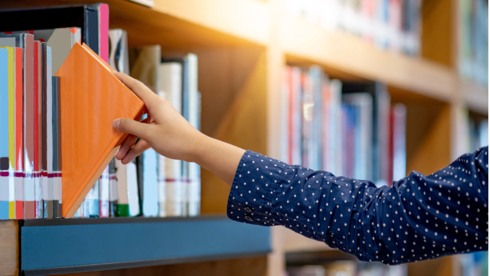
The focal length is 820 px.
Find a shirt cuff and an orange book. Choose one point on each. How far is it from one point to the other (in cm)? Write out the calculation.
Shirt cuff: pixel (254, 188), depth ≈ 115.4 cm
Orange book: pixel (89, 121), depth ≈ 115.5 cm
Difference across the image ≈ 24.9 cm
Depth difference = 115.5 - 115.4 = 0.1 cm
Straight-line distance = sqrt(difference across the image^2 + depth difference^2) = sqrt(24.9^2 + 0.1^2) = 24.9 cm
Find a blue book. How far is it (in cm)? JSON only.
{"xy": [3, 134], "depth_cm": 108.8}
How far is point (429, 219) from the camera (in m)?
1.081
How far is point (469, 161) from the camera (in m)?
1.074
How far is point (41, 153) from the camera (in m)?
1.125
